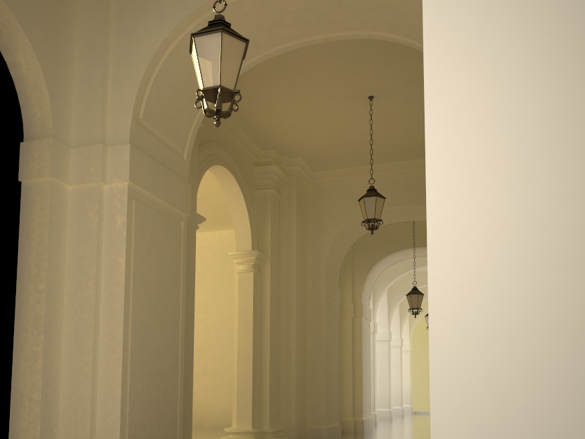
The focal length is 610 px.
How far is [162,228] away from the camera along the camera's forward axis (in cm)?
745

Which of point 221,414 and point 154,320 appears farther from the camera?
point 221,414

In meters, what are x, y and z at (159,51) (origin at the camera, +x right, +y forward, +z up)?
(-1.49, 7.19, 1.84)

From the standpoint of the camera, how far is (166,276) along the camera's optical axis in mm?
7428

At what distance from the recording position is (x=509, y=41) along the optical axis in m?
1.17

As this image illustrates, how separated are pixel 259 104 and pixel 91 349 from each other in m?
6.73

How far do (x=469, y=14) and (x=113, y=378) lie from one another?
5908 millimetres

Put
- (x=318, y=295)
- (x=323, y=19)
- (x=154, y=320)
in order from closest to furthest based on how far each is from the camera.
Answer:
1. (x=154, y=320)
2. (x=323, y=19)
3. (x=318, y=295)

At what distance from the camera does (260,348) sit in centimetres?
1291

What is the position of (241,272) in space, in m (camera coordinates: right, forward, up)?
(-1.09, 13.10, -1.14)

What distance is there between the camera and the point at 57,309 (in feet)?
21.2

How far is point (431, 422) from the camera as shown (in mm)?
1025

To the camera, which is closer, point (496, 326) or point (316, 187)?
point (496, 326)

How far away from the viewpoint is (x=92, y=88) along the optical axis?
7177 millimetres

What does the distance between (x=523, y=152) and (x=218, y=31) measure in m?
3.99

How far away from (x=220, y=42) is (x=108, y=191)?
9.14 feet

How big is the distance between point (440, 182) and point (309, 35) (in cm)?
717

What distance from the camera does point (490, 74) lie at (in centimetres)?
116

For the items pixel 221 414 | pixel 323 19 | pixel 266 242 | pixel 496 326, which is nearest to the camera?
pixel 496 326

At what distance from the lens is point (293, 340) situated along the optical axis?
1353cm

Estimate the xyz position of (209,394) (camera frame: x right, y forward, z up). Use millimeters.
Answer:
(-2757, 19596, -5755)

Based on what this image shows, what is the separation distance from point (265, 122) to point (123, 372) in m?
7.37
